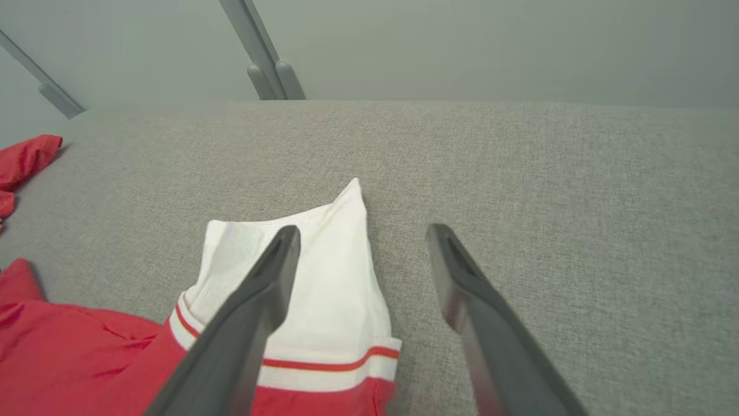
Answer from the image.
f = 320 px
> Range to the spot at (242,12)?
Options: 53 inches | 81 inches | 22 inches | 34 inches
22 inches
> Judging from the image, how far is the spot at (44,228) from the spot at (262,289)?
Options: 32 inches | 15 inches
15 inches
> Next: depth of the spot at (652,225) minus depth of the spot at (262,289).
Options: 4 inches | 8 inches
4 inches
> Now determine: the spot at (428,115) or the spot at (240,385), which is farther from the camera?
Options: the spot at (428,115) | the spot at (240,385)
the spot at (428,115)
